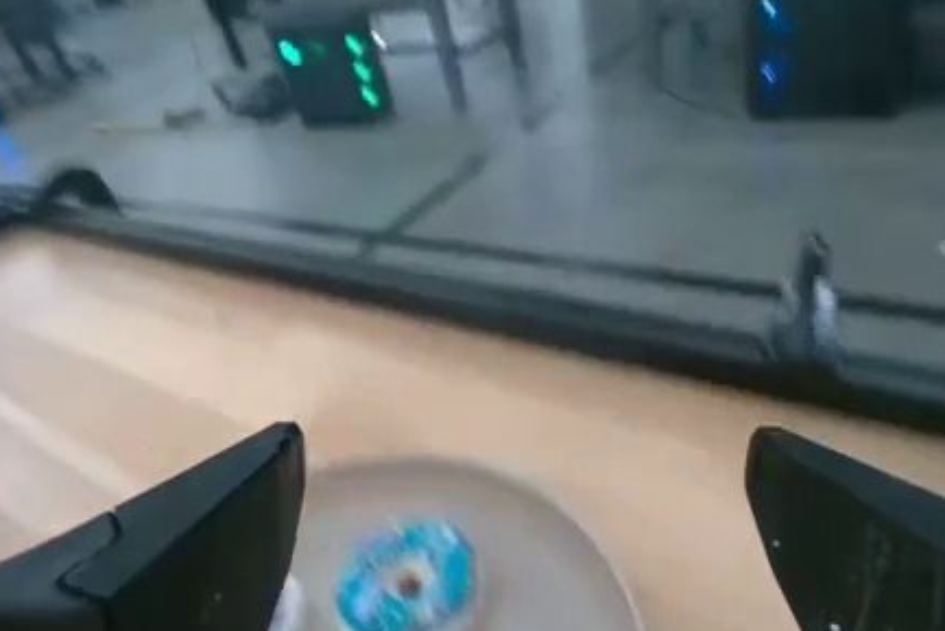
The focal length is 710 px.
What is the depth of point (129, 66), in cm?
488.7
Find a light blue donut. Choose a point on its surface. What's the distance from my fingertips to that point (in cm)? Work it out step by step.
Where the fingertips would meet: at (532, 473), depth ≈ 10.9 cm
Light blue donut: at (420, 549), depth ≈ 23.6 cm
Ahead = object depth - fingertip depth = 23.6 - 10.9 = 12.7 cm
Right of the fingertips ≈ -2.5 cm
Down from the fingertips ≈ 4.7 cm
Total distance = sqrt(ahead^2 + right^2 + down^2) = sqrt(12.7^2 + (-2.5)^2 + 4.7^2) = 13.8 cm
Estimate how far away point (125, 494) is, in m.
0.322
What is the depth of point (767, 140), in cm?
228.1
